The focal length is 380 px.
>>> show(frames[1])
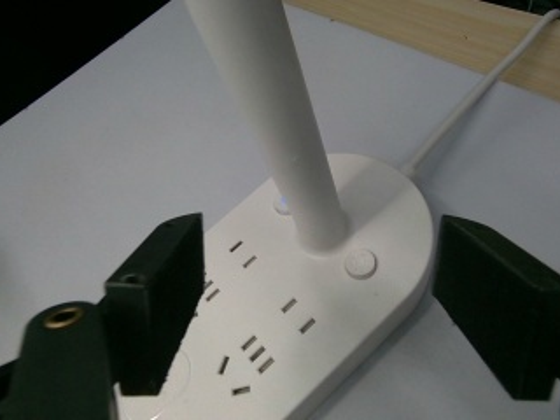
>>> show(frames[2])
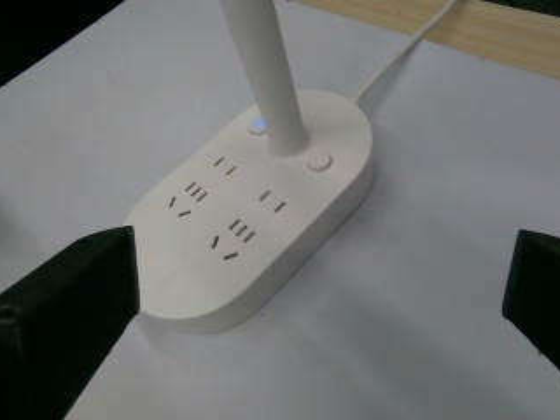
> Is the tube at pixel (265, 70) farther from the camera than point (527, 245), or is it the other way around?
The tube at pixel (265, 70) is the more distant one.
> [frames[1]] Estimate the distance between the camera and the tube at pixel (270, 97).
I'd estimate 10.8 cm.
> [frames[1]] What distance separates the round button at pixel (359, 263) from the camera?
I'd say 17.1 cm.
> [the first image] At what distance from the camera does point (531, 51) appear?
It's roughly 26.1 cm from the lens.
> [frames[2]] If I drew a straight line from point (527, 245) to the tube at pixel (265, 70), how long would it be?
They're about 13.8 cm apart.
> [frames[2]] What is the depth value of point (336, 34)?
Looks like 33.6 cm.
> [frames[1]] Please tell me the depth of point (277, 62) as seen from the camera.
About 10.2 cm.
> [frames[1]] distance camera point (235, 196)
The camera is 25.4 cm from point (235, 196).
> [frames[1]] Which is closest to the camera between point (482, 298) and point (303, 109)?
Point (482, 298), by the look of it.
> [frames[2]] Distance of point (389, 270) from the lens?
It's roughly 21.0 cm from the lens.
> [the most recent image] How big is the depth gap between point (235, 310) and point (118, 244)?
Point (235, 310) is farther by 11.6 cm.
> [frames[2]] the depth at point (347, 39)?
Maybe 32.8 cm.
